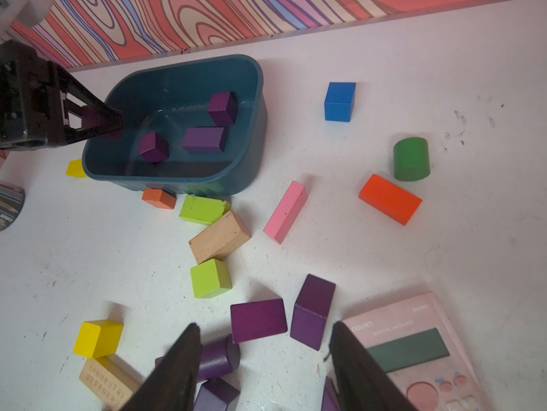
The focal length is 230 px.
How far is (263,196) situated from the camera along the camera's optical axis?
0.937 feet

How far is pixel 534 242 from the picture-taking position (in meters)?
0.205

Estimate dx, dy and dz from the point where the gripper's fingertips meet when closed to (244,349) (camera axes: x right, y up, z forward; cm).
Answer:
(-2.6, -8.6, 13.8)

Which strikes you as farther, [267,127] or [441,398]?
[267,127]

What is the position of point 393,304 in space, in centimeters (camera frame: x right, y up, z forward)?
(10.1, -7.9, 19.9)

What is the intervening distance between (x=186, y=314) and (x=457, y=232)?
289 mm

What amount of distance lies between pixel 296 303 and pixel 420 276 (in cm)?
11.6

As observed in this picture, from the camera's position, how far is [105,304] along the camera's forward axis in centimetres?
29.2

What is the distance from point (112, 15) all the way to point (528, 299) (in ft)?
2.300

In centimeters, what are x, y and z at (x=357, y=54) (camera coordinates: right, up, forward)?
(11.6, 19.4, 32.2)

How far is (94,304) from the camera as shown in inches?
11.69

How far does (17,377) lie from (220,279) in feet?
1.048

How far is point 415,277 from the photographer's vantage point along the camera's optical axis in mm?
217

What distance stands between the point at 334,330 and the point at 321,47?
1.214 ft

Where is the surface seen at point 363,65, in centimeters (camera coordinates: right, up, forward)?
(12.0, 17.4, 31.3)

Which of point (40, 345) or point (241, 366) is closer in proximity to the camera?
point (241, 366)

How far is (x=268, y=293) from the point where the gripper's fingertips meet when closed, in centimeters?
15.5

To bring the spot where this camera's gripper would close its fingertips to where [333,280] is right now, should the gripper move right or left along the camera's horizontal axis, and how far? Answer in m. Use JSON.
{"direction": "right", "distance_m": 0.063}

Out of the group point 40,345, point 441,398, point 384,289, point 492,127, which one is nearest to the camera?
point 441,398

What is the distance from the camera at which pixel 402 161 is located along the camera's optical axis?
0.231 meters

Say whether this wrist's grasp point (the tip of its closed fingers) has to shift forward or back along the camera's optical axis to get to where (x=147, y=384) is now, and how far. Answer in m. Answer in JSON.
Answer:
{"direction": "back", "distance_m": 0.032}

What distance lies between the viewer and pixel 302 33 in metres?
0.388

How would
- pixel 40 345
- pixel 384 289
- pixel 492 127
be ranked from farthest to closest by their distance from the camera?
pixel 40 345, pixel 492 127, pixel 384 289

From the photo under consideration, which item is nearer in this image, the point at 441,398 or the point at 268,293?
the point at 441,398

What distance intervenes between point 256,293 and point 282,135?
7.40 inches

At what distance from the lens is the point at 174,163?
0.340 metres

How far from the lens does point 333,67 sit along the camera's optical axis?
0.326 metres
